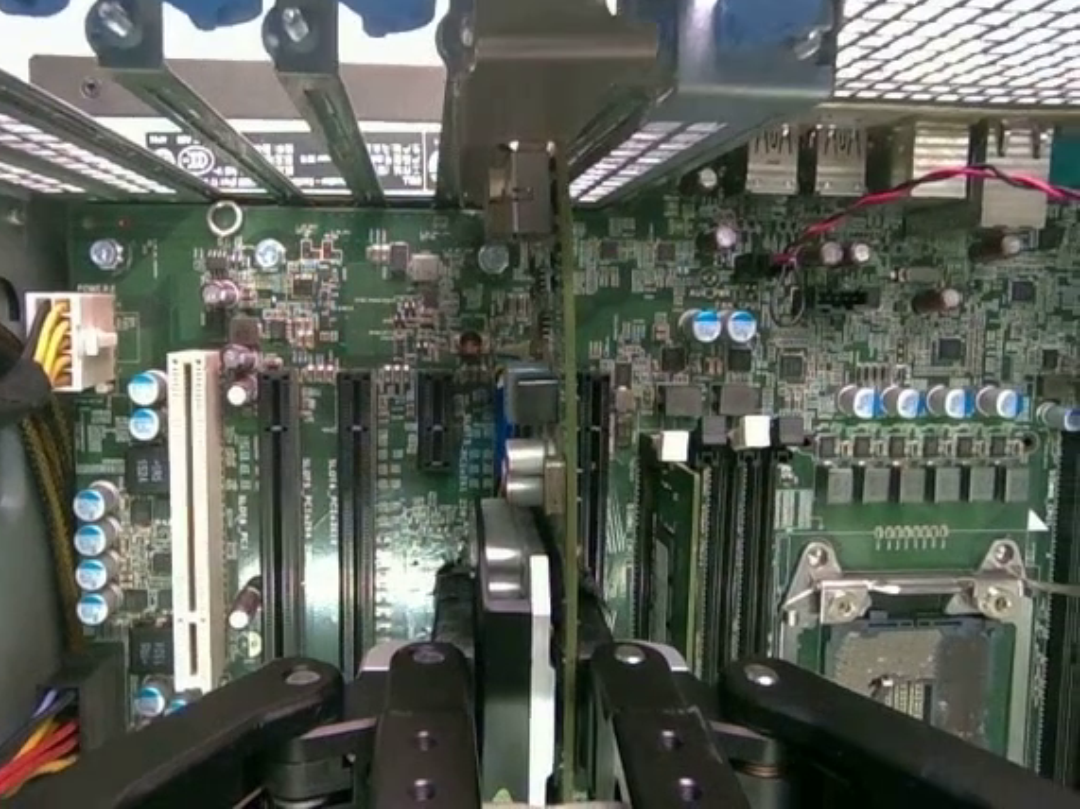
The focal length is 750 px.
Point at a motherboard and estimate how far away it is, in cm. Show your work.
Location: (818, 445)
Edge pixels: (78, 437), (1068, 485)
Size in pixels = sqrt((1068 - 78)^2 + (485 - 437)^2) = 991 px
Actual size ≈ 27.4 cm
Distance from the camera = focal length * actual size / size in pixels = 750 * 27.4 / 991 = 20.7 cm
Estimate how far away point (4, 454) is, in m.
0.18
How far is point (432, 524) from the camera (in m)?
0.20
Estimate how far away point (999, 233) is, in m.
0.20
